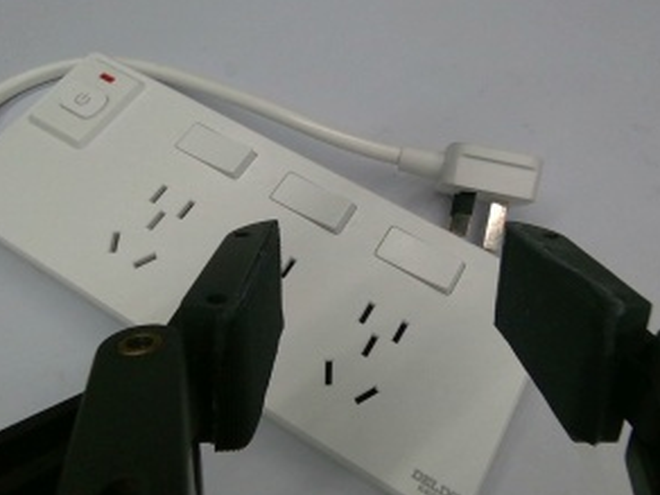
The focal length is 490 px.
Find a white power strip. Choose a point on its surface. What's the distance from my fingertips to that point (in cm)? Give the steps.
Where the fingertips would meet: pixel (399, 288), depth ~ 11.4 cm
White power strip: pixel (111, 186), depth ~ 18.1 cm
Forward = object depth - fingertip depth = 18.1 - 11.4 = 6.7 cm
Right of the fingertips ~ -10.1 cm
Down from the fingertips ~ -3.3 cm
Straight-line distance = sqrt(forward**2 + right**2 + down**2) = sqrt(6.7**2 + (-10.1)**2 + (-3.3)**2) = 12.6 cm
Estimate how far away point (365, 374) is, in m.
0.156
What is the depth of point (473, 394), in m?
0.154
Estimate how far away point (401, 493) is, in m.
0.143
